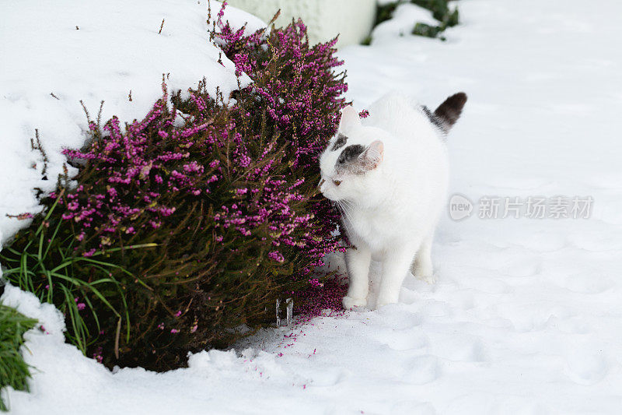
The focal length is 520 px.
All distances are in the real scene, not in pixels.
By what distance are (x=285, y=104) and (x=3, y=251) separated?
1.51 meters

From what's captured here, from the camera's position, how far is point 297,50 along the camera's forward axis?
10.5ft

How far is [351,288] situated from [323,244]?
449mm

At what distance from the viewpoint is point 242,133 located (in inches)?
103

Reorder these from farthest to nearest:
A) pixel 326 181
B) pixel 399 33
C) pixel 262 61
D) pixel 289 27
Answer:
1. pixel 399 33
2. pixel 289 27
3. pixel 262 61
4. pixel 326 181

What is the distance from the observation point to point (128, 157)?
2.02m

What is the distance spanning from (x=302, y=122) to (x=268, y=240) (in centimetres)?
83

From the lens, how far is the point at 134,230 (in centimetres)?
200

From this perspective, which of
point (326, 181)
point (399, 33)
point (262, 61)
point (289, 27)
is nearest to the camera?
point (326, 181)

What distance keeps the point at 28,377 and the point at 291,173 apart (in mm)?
1522

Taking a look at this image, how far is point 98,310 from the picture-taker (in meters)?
2.01

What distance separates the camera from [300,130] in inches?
112

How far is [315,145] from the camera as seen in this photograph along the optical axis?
9.46ft

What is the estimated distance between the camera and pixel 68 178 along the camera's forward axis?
2.03 m

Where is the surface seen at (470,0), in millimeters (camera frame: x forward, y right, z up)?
(8672, 2687, 3478)

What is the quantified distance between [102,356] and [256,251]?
0.75 m

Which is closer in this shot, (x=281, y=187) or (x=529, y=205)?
(x=281, y=187)

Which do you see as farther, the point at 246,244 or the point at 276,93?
the point at 276,93

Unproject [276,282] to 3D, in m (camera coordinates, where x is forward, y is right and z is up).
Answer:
(2.70, -0.18, -0.39)

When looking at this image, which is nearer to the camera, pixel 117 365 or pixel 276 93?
pixel 117 365

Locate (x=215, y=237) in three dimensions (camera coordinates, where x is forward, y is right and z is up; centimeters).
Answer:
(213, -39, -12)

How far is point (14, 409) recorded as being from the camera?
5.48 feet

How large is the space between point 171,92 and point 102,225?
0.88m
